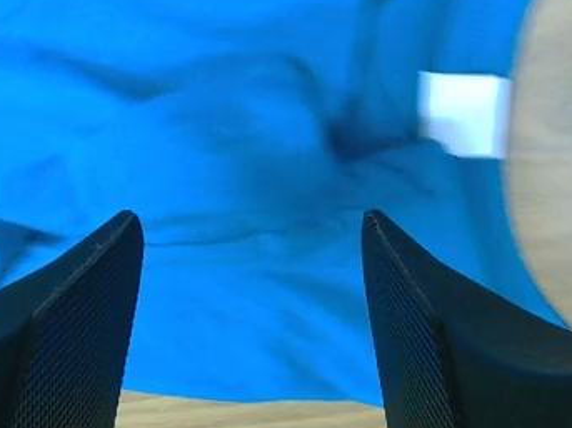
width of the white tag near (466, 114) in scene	2.9 cm.
